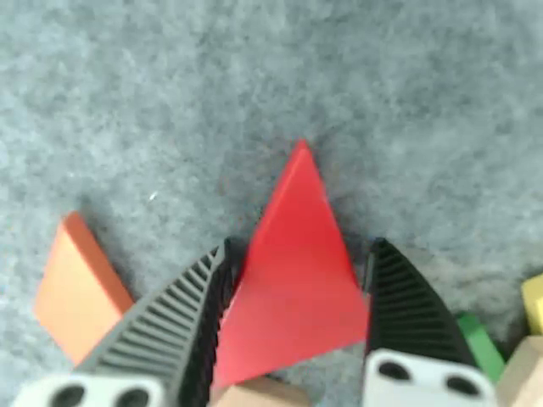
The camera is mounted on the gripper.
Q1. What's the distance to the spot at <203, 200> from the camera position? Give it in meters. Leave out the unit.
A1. 0.110

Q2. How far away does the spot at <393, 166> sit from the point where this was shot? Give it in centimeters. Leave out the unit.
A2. 10.8

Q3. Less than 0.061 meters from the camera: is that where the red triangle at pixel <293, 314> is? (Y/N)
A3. N

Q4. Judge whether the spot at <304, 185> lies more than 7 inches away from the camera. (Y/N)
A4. N

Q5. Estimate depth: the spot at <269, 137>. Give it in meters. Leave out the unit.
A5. 0.103

